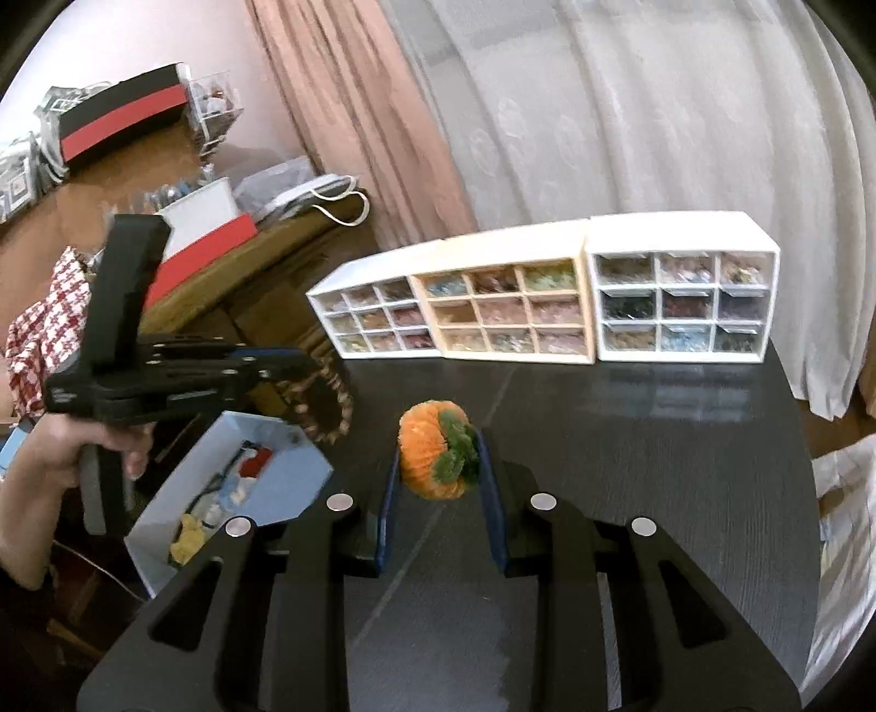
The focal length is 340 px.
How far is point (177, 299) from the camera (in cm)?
32.9
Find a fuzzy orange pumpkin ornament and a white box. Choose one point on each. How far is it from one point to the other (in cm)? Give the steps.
Fuzzy orange pumpkin ornament: pixel (436, 436), depth ≈ 10.9 cm
White box: pixel (683, 285), depth ≈ 22.6 cm
Offset in the image plane ≈ 22.4 cm
Depth offset = 22.6 - 10.9 = 11.7 cm
Distance = sqrt(offset in the image plane^2 + depth offset^2) = sqrt(22.4^2 + 11.7^2) = 25.3 cm
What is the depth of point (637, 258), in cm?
23.6
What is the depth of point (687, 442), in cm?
19.8
